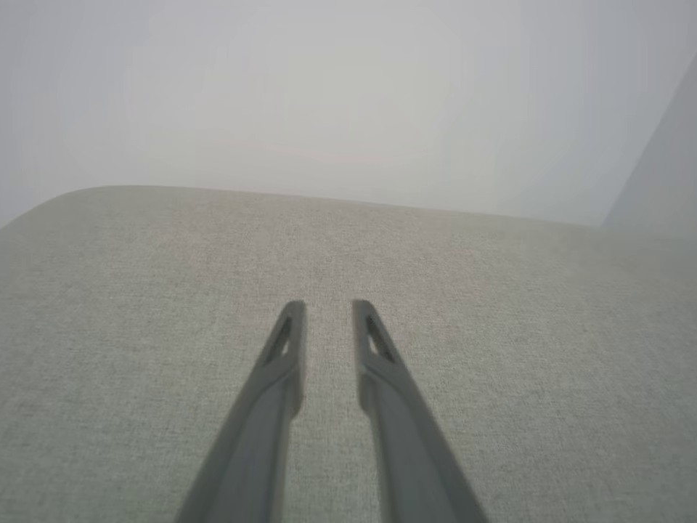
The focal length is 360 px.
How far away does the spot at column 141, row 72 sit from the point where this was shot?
21.6 inches
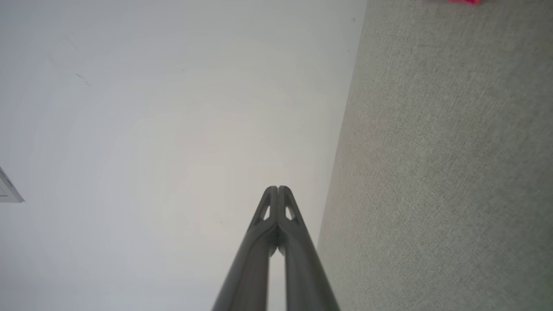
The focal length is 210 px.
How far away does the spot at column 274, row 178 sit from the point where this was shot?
27.9 inches
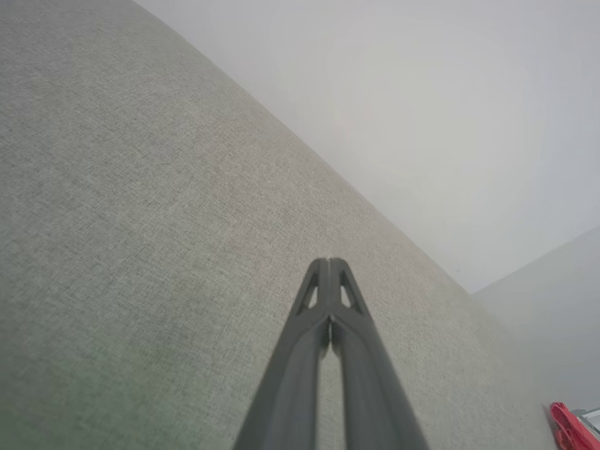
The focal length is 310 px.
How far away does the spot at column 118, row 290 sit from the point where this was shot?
6.6 inches
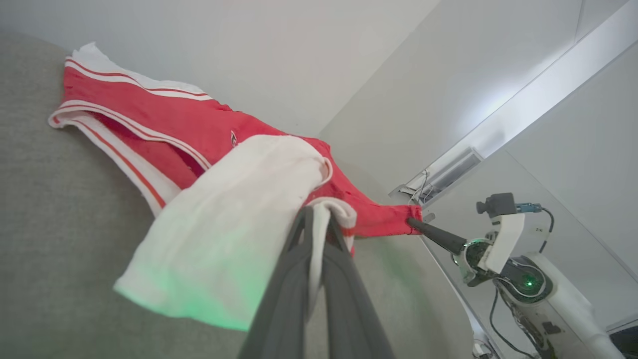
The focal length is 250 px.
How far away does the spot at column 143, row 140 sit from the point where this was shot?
7.4 inches
